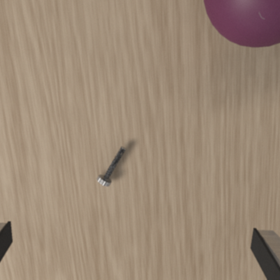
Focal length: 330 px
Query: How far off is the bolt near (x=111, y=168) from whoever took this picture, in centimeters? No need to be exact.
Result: 21 centimeters
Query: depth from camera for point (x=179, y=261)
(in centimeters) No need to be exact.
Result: 24 centimeters
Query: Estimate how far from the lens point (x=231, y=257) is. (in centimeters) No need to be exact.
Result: 24 centimeters
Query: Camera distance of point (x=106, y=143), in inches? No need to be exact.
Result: 8 inches
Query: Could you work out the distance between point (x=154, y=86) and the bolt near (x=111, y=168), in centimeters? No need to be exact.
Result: 6 centimeters
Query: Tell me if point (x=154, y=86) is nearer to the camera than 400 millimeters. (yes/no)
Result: yes
